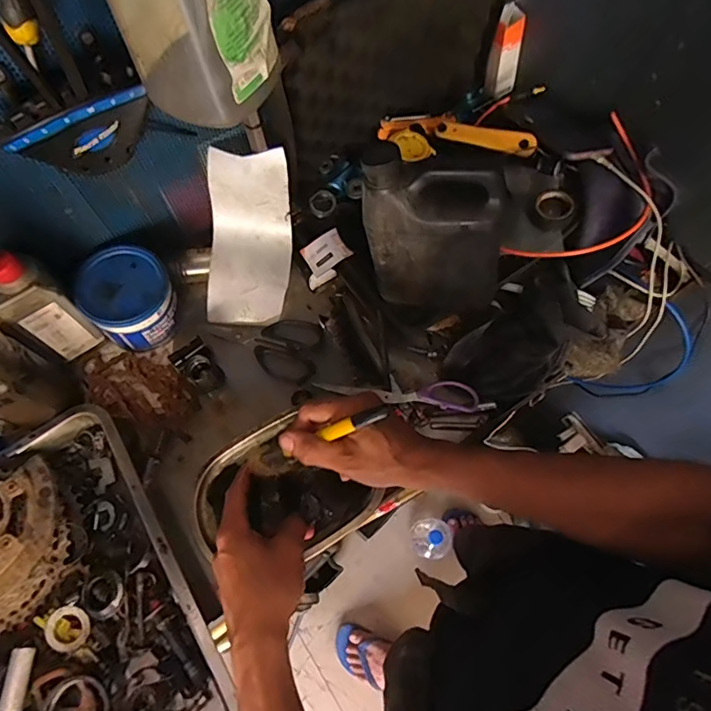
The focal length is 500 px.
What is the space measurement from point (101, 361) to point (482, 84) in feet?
2.135

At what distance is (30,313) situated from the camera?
529mm

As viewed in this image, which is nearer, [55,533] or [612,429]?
[55,533]

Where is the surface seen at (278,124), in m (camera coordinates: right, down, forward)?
(-0.086, -0.255, 0.556)

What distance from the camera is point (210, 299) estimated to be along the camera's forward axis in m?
0.665

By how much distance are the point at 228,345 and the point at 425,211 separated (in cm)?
33.5

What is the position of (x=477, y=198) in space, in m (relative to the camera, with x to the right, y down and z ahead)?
(0.107, -0.137, 0.439)

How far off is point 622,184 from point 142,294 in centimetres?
58.6

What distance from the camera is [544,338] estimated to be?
1.945 ft

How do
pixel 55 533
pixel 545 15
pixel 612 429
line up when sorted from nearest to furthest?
pixel 55 533
pixel 545 15
pixel 612 429

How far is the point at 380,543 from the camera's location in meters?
1.330

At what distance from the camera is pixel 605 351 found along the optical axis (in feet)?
1.965

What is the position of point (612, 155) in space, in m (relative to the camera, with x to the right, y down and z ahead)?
(0.319, -0.249, 0.625)

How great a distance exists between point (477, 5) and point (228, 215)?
0.393 m

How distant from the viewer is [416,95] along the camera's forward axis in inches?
27.03

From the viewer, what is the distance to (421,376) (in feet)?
2.085

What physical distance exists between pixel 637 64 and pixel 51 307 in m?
0.721

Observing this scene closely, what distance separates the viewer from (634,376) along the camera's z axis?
84.7 centimetres

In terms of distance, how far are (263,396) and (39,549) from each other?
0.910 feet

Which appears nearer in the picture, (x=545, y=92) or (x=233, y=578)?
(x=233, y=578)

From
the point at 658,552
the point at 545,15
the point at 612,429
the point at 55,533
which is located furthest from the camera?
the point at 612,429

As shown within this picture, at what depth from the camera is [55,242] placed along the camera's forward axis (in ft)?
1.838

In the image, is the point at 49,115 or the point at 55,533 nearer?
the point at 49,115
